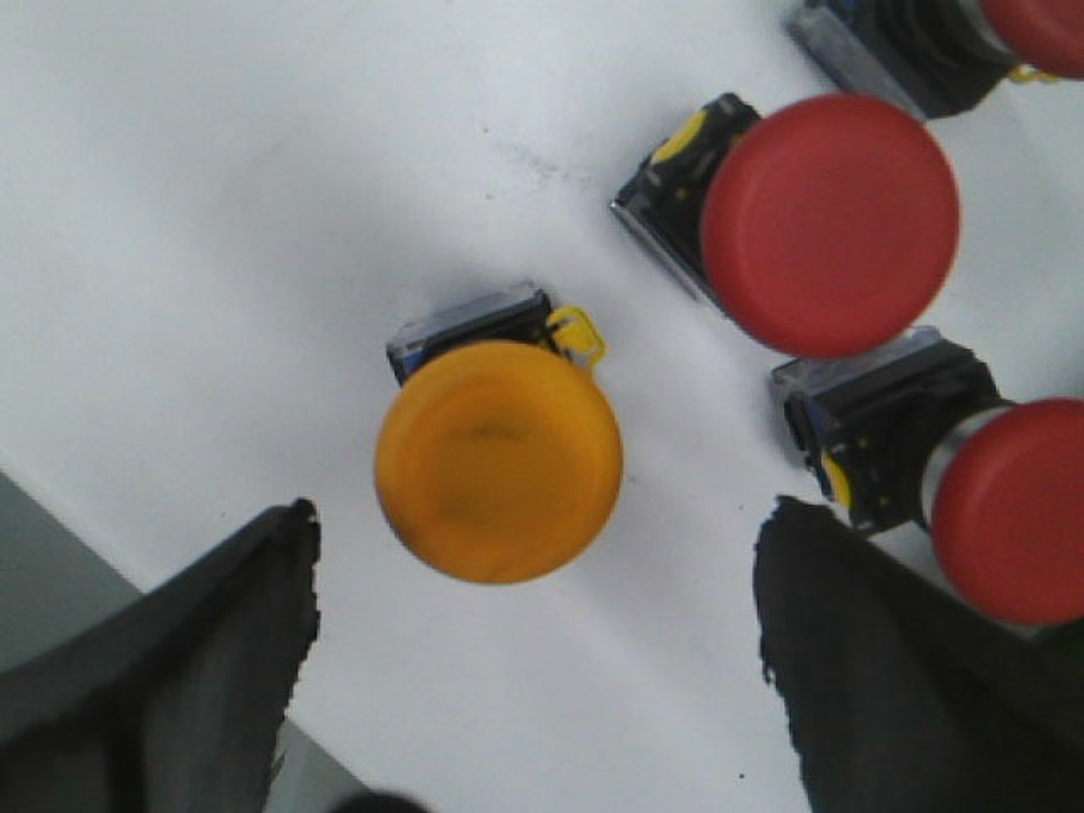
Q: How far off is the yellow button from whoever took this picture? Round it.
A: ~0.12 m.
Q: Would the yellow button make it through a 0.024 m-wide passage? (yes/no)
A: No.
